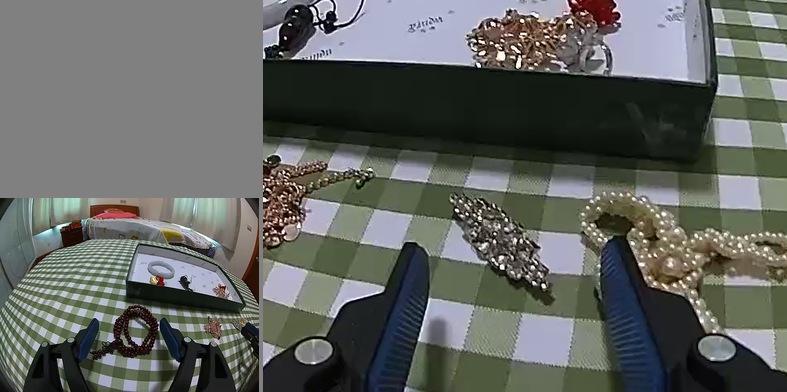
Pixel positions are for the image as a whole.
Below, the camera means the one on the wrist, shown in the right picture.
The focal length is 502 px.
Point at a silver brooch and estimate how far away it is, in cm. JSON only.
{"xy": [501, 238], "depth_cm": 15.1}
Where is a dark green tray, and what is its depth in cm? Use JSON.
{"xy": [405, 102], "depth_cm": 17.6}
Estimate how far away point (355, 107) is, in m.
0.185
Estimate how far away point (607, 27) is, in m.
0.229
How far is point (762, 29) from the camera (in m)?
0.223
